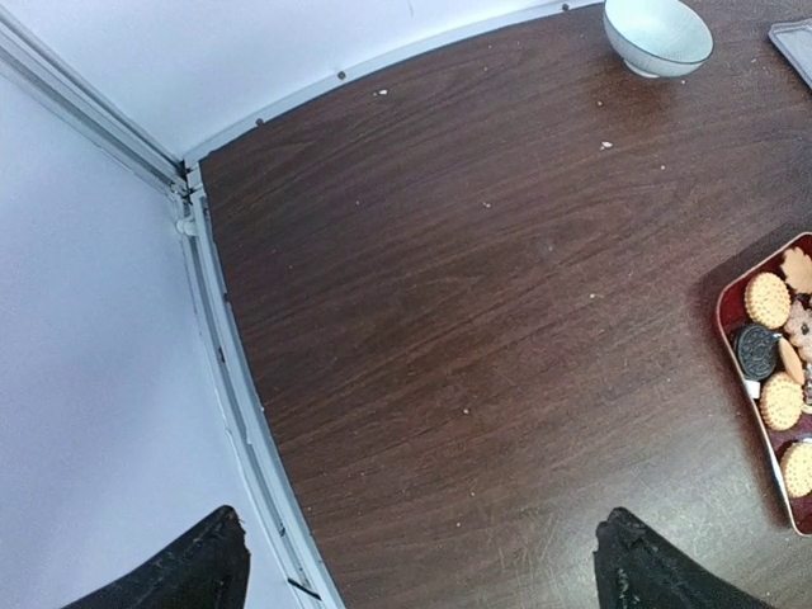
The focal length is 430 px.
Using the camera's axis convention (x right, y down, z forward), give the vector in mm that goes from the gripper's fingertips to the brown cookie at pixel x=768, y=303.
(292, -63, 179)

